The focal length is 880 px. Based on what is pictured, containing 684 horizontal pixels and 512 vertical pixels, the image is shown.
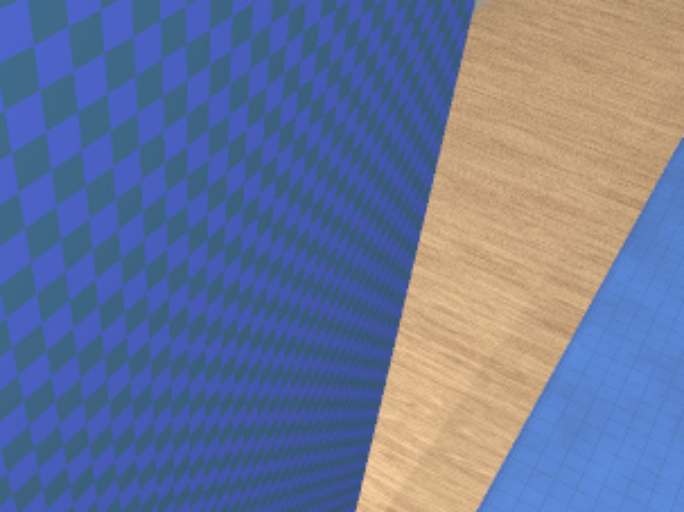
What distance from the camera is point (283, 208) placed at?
1.478 ft

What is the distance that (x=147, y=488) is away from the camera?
43.9cm

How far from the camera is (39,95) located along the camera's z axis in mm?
257

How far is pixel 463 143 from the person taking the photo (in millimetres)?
2075

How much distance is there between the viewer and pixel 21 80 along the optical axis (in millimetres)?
247

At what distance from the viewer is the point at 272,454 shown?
0.61 meters

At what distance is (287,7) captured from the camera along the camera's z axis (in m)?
0.37
